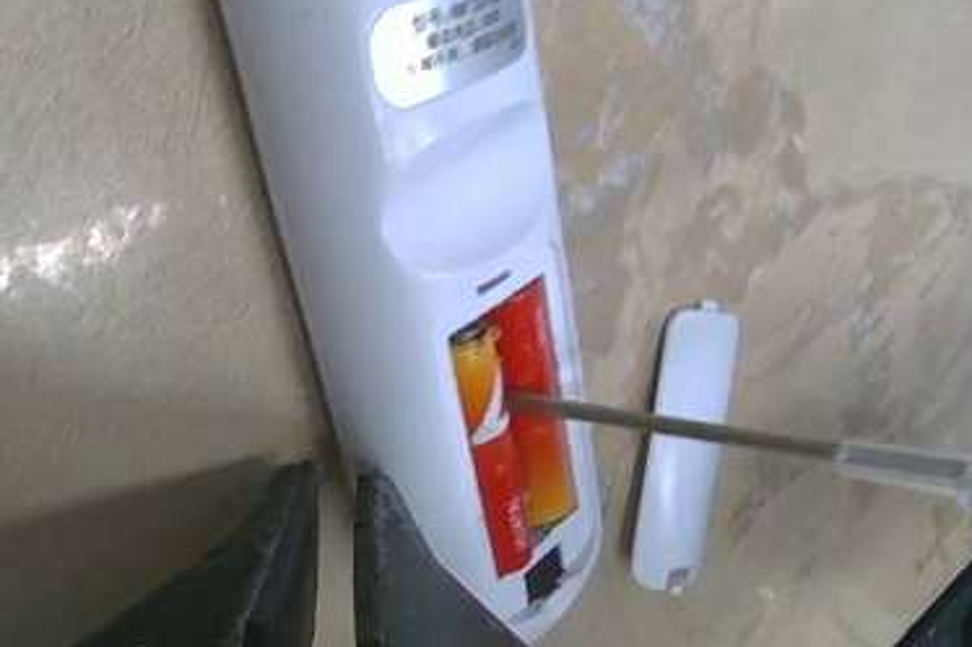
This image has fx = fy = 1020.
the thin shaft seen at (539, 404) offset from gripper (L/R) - right: 3.1 cm
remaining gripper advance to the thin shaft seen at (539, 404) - 1.5 cm
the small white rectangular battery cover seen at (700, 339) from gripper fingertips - 10.2 cm
